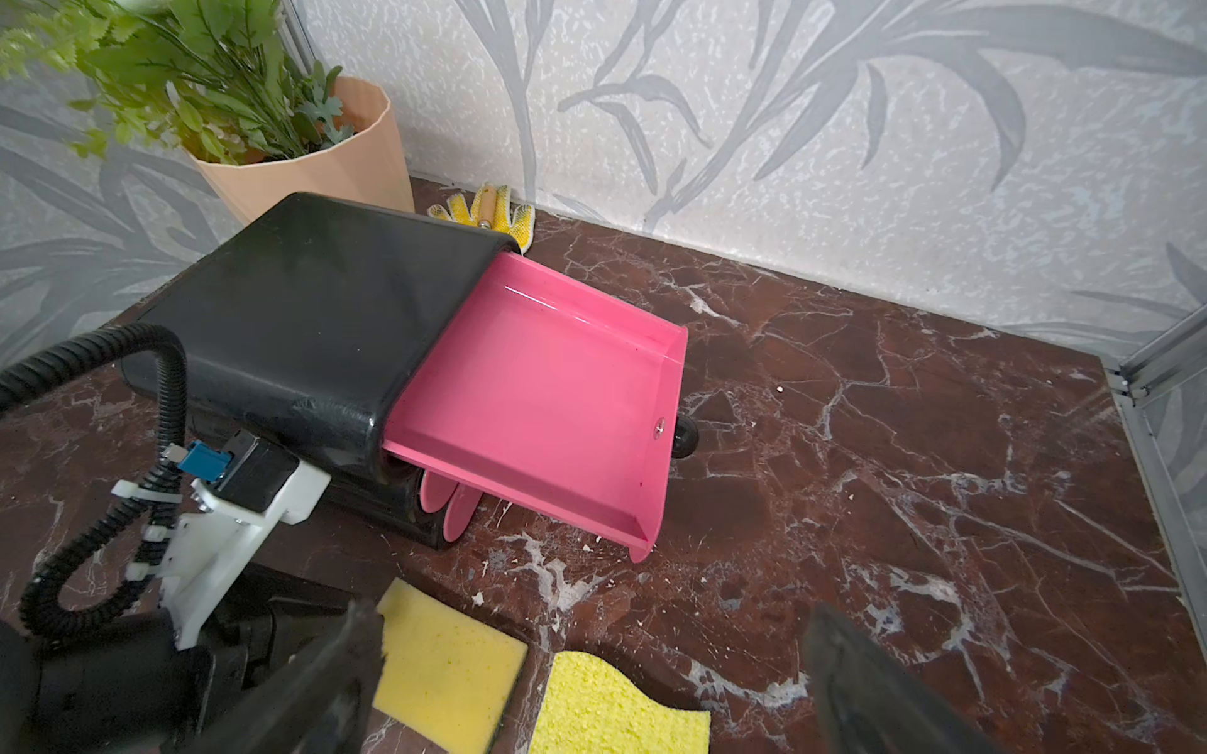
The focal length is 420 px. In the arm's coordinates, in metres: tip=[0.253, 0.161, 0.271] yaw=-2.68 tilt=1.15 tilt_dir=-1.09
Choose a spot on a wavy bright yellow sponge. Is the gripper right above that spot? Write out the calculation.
Wavy bright yellow sponge: at (597, 715)
Going straight down, the gripper lands at: (603, 709)
Error right in the picture ≈ -0.004 m
Error up in the picture ≈ -0.003 m
Picture right, in the arm's axes = (cos(yaw), sin(yaw)) = (cos(-2.68), sin(-2.68)) = (-0.895, -0.445)
Picture up, in the arm's axes = (-sin(yaw), cos(yaw)) = (0.445, -0.895)
Move = error right × picture right + error up × picture up = -0.004 × (-0.895, -0.445) + (-0.003) × (0.445, -0.895) = (0.002, 0.004) m
Target = tip + move = (0.253, 0.161) + (0.002, 0.004) = (0.255, 0.165) m
Distance to move = √(0.002² + 0.004²) = 0.004 m
Lined up (within 0.02 m)? 0.004 < 0.02, so yes
